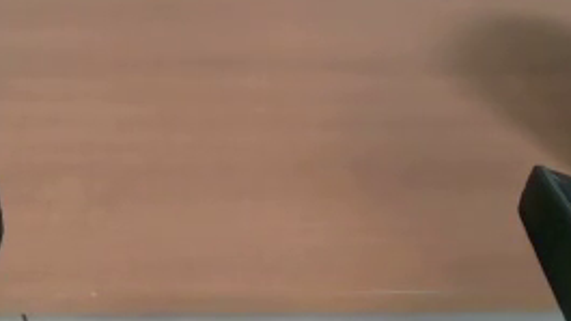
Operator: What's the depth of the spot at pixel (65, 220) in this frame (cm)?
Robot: 44.6 cm.
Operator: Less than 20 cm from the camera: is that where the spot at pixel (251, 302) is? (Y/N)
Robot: N.
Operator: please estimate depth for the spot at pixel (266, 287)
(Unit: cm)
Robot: 41.4 cm.
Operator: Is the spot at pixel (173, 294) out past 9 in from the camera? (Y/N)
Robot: Y.
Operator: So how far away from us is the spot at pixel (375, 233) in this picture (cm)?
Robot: 45.7 cm.
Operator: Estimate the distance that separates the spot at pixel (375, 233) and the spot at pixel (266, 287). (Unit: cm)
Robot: 8.6 cm.
